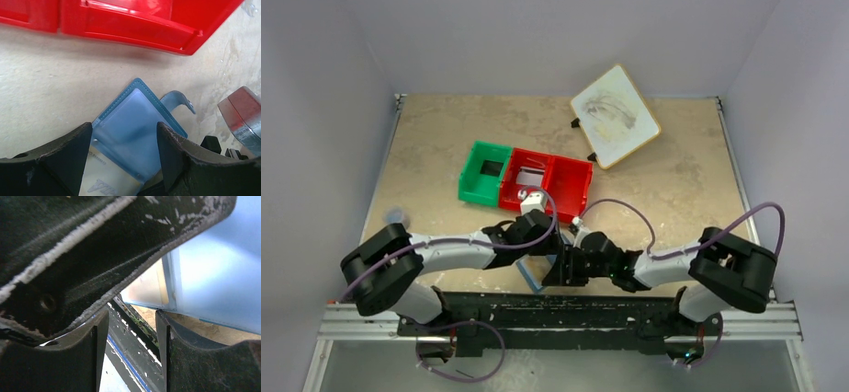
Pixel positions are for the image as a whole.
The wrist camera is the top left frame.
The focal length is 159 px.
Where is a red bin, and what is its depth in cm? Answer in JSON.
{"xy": [134, 24], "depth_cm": 11.4}
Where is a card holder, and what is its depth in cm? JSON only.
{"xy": [130, 118], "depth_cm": 16.7}
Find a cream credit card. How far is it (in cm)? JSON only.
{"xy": [110, 177], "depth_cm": 17.4}
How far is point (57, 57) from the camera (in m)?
0.135
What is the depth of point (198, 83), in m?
0.205
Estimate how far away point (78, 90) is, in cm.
14.6
